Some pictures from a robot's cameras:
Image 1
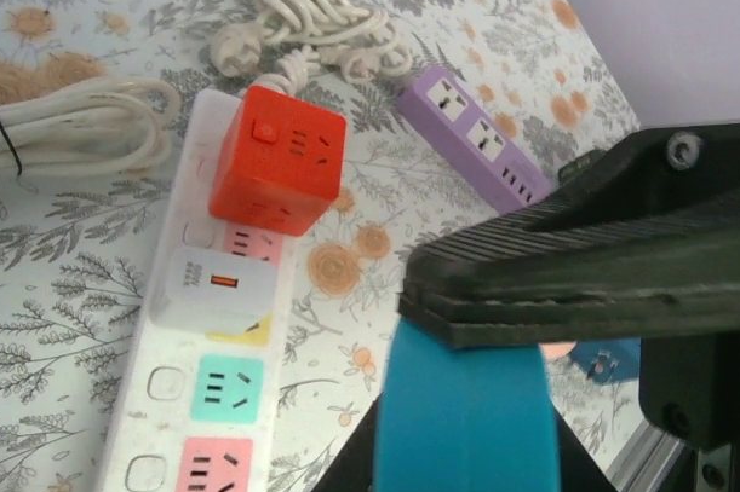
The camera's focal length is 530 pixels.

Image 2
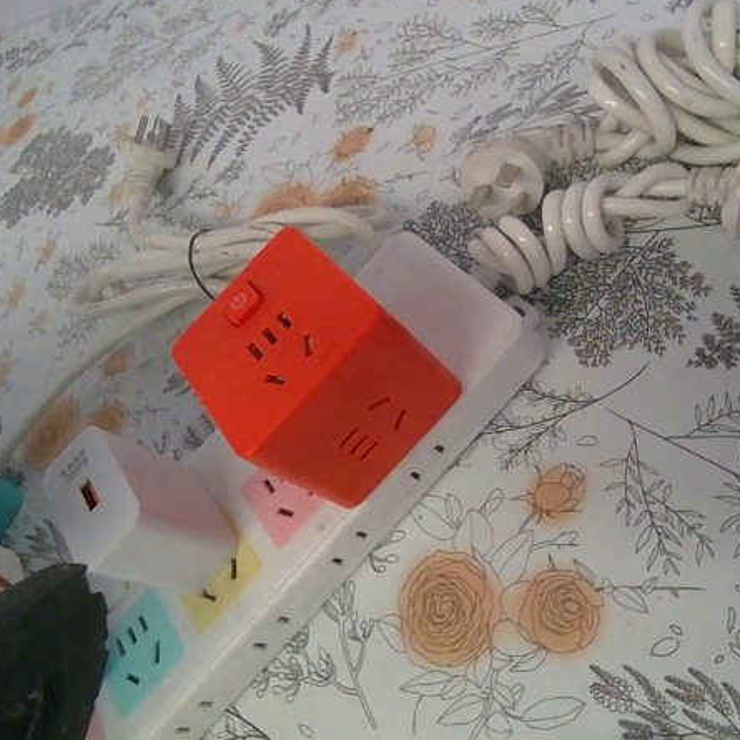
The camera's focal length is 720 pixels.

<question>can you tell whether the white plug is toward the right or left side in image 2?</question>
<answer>left</answer>
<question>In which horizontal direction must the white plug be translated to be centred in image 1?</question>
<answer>right</answer>
